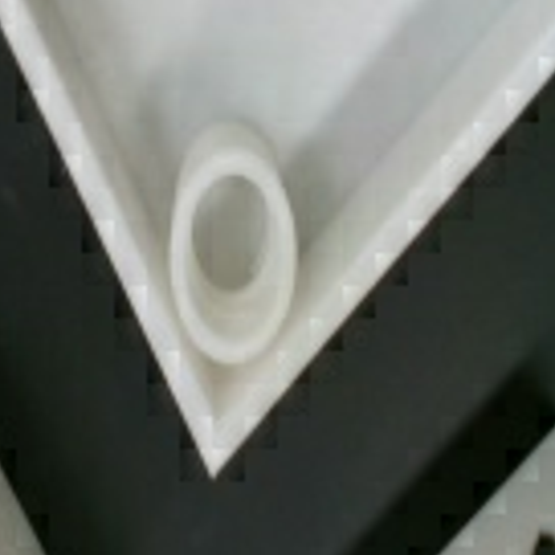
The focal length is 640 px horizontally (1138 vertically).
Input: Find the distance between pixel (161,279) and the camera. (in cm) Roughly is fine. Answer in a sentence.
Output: From the viewpoint of this photo, pixel (161,279) is 17 cm away.
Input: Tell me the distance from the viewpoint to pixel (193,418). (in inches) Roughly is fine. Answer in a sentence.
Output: Pixel (193,418) sits 6 in from the camera.
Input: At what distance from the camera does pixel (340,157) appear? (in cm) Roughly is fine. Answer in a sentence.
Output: Pixel (340,157) sits 19 cm from the camera.
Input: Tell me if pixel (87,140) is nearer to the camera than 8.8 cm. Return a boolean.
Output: false
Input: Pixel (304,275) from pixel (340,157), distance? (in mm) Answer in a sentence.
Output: Pixel (304,275) and pixel (340,157) sit about 23 mm from each other.
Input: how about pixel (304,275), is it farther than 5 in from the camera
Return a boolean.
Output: true
